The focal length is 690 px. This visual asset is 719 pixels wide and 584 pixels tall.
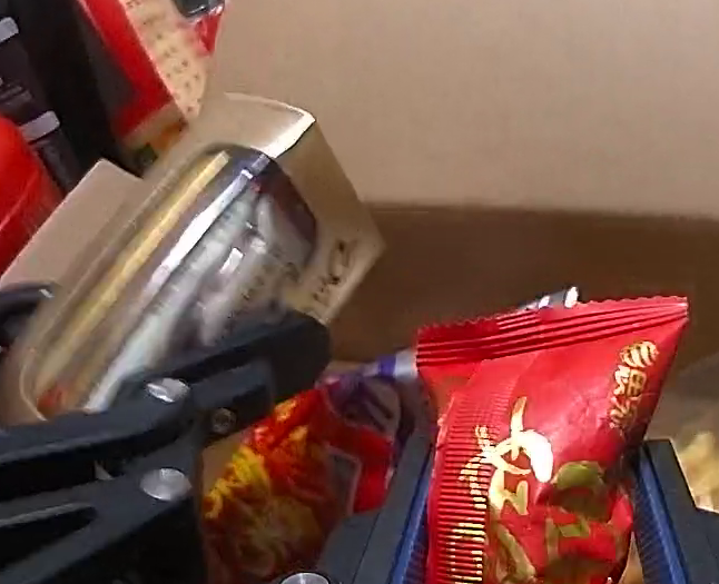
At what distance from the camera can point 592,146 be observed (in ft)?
0.606

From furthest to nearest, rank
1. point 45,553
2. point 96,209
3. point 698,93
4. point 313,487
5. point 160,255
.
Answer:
point 96,209 → point 313,487 → point 698,93 → point 160,255 → point 45,553

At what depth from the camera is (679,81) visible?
0.173 m

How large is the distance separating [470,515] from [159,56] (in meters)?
0.256

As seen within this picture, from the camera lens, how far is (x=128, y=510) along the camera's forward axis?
9.0 cm

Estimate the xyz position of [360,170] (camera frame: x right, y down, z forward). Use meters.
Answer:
(0.000, -0.039, 0.221)

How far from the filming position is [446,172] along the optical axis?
8.11 inches

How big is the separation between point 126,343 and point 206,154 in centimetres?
4.5

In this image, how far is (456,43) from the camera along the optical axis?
208mm

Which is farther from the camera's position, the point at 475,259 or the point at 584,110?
the point at 475,259

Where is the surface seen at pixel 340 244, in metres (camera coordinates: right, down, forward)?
(-0.005, -0.011, 0.160)

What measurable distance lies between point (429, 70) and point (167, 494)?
0.161 m

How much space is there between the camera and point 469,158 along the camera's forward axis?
203mm

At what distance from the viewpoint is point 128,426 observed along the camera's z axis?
0.110 m

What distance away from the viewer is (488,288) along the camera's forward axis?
8.83 inches

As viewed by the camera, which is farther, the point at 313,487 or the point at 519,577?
the point at 313,487

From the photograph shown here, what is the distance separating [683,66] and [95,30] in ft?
0.774

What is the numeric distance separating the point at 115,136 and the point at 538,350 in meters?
0.251

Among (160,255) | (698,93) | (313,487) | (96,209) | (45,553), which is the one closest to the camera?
(45,553)

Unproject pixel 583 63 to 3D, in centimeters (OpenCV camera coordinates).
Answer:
(6.4, -6.8, 18.7)

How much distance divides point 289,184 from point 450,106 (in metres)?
0.083

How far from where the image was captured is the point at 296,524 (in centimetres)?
21.2
